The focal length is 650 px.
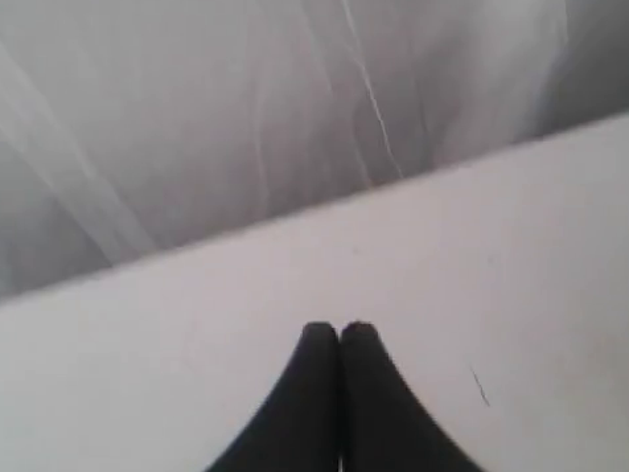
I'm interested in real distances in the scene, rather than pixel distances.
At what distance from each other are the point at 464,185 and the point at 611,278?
0.601ft

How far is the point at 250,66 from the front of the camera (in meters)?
0.62

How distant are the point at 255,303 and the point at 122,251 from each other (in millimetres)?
215

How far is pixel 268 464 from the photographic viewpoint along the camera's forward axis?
0.07m

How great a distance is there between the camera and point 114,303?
69.7 centimetres

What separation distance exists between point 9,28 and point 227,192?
26.3 centimetres

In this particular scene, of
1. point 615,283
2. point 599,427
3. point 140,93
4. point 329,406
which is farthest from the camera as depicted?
point 140,93

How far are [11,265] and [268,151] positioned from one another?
32.7cm

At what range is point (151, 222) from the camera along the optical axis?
29.16 inches

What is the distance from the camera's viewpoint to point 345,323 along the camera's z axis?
58.6 centimetres

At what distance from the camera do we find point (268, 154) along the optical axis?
0.69 meters

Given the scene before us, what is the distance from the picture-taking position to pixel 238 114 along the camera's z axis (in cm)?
65.5

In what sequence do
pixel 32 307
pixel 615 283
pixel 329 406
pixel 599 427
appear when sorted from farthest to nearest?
pixel 32 307 → pixel 615 283 → pixel 599 427 → pixel 329 406

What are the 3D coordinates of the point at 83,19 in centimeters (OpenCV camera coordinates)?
(-20.4, -19.2, 57.5)

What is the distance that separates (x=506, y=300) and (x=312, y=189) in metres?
0.26

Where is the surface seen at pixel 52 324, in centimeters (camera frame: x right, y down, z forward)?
(-27.4, 9.2, 69.9)

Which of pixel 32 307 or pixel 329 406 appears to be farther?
pixel 32 307

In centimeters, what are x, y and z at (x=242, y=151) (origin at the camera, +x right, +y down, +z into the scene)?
(-7.6, -9.0, 68.7)

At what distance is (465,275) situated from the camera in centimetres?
58.9

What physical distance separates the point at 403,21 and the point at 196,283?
336mm

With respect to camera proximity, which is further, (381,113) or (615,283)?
(381,113)

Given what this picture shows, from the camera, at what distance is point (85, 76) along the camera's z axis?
610mm
